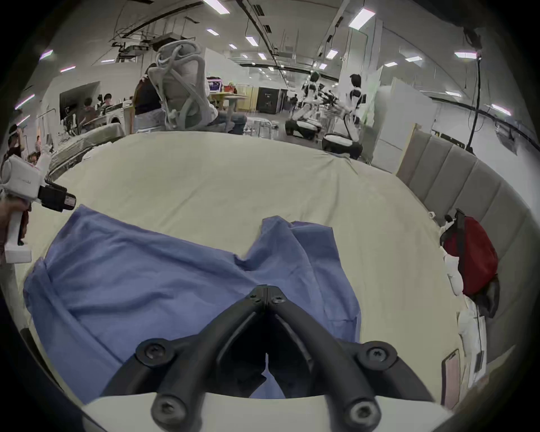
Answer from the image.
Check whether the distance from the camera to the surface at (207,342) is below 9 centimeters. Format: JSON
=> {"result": true}
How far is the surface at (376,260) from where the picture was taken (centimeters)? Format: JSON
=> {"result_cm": 26.7}
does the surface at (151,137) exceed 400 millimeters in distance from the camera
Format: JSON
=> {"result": true}
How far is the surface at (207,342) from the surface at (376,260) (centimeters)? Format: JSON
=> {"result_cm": 32.6}
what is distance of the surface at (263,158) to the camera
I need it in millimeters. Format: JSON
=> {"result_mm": 575}
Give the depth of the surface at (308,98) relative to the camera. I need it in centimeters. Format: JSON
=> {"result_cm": 263.0}
